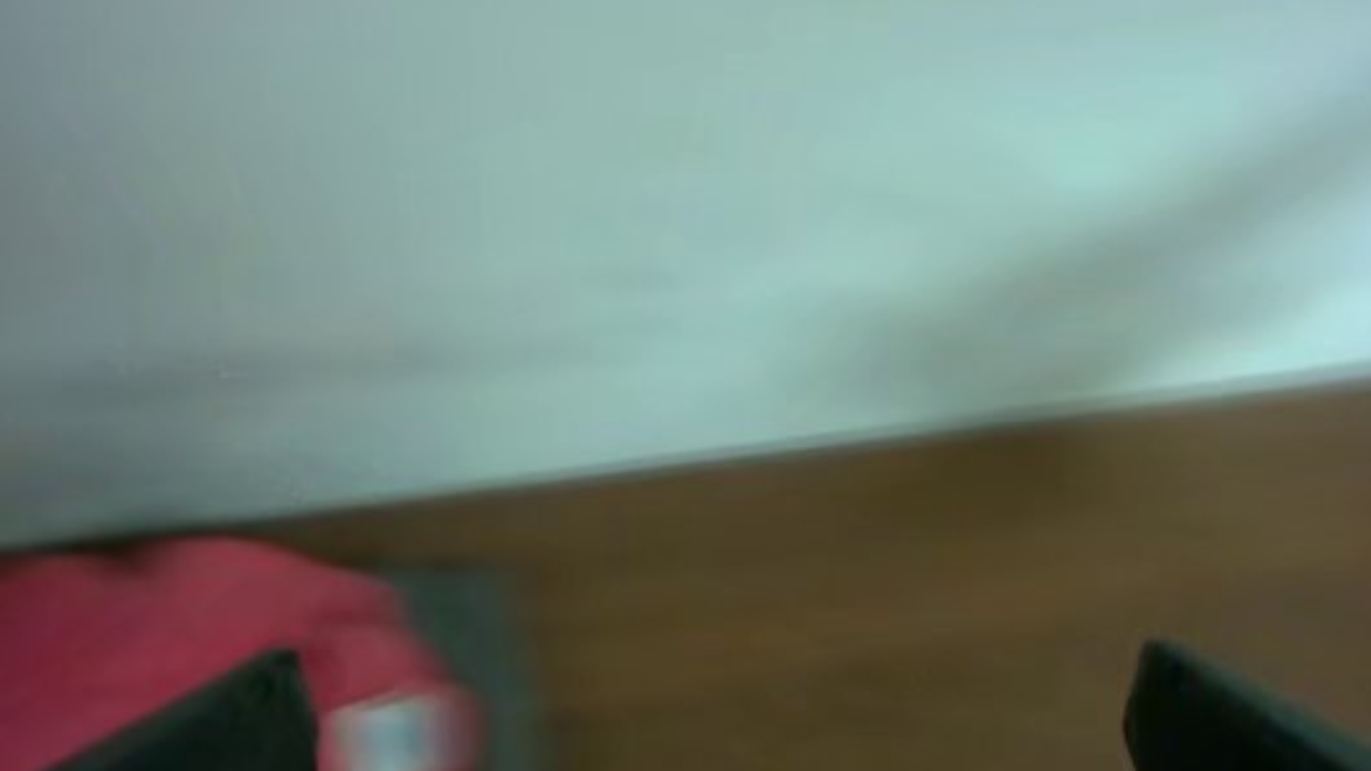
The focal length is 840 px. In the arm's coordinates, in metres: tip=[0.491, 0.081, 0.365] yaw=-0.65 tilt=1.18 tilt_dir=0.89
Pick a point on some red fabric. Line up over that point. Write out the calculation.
Red fabric: at (65, 640)
Where the gripper would land: below the picture
Error right in the picture ≈ -0.259 m
Error up in the picture ≈ 0.113 m
Picture right, in the arm's axes = (cos(yaw), sin(yaw)) = (cos(-0.65), sin(-0.65)) = (0.796, -0.605)
Picture up, in the arm's axes = (-sin(yaw), cos(yaw)) = (0.605, 0.796)
Move = error right × picture right + error up × picture up = -0.259 × (0.796, -0.605) + 0.113 × (0.605, 0.796) = (-0.138, 0.247) m
Goal = tip + move = (0.491, 0.081) + (-0.138, 0.247) = (0.353, 0.328) m
Length of the move = √((-0.138)² + 0.247²) = 0.283 m
Lined up before the move (within 0.02 m)? 0.283 ≥ 0.02, so no
